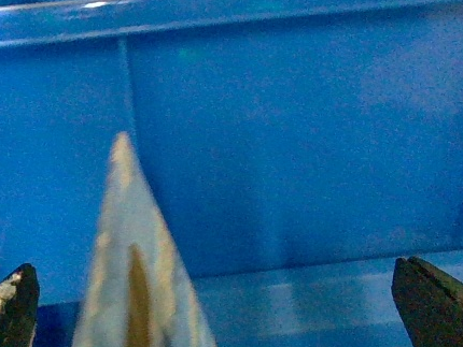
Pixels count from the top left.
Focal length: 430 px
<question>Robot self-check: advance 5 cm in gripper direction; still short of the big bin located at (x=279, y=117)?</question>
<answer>yes</answer>
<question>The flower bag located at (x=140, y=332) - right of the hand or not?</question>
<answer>no</answer>
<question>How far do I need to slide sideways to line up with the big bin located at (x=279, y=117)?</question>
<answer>right: 39 mm</answer>
